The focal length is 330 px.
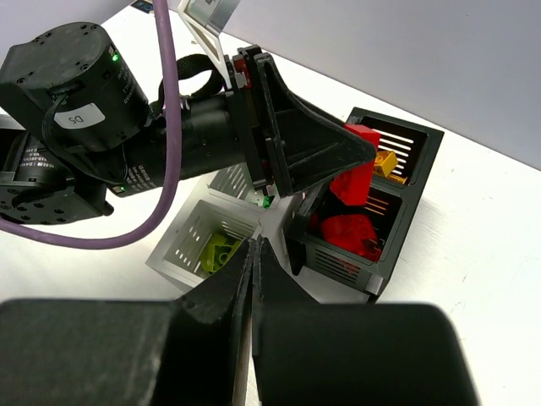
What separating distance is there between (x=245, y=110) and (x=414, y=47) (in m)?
0.369

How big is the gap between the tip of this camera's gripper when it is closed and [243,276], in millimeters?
51

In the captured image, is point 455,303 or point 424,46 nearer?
point 455,303

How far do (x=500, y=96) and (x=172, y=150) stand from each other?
1.497 ft

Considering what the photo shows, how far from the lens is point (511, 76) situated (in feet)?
1.348

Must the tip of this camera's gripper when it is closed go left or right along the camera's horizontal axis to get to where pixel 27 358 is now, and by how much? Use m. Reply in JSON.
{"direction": "left", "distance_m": 0.016}

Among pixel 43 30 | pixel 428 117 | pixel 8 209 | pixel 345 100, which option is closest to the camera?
pixel 8 209

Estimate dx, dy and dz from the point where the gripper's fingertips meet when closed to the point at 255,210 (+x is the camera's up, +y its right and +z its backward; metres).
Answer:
(0.014, -0.009, -0.197)

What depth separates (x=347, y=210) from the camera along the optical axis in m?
0.410

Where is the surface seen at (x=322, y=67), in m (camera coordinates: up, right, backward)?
(0.259, 0.095, -0.608)

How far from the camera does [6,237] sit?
52.7cm

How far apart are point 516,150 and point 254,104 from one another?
0.449 metres

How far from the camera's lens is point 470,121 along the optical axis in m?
0.492

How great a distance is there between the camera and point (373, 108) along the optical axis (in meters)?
0.566

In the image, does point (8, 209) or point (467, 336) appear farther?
point (467, 336)

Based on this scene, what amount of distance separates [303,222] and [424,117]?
344 millimetres

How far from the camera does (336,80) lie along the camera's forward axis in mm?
608

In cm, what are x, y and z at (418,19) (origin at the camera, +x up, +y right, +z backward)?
(24.9, 19.6, -43.3)

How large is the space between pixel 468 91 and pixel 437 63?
5.9cm

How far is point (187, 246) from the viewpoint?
0.369 metres

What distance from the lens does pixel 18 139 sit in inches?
9.32

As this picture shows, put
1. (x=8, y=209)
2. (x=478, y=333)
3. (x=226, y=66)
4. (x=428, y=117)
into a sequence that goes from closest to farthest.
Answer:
(x=226, y=66) < (x=8, y=209) < (x=478, y=333) < (x=428, y=117)

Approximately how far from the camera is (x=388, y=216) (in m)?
0.376

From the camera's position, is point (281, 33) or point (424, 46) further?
point (281, 33)

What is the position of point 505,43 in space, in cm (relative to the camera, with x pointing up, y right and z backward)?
(19.5, 27.9, -39.0)

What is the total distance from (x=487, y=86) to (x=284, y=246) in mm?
348

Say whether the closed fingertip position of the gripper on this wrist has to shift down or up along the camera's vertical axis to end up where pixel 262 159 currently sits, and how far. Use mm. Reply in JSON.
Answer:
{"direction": "up", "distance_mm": 52}
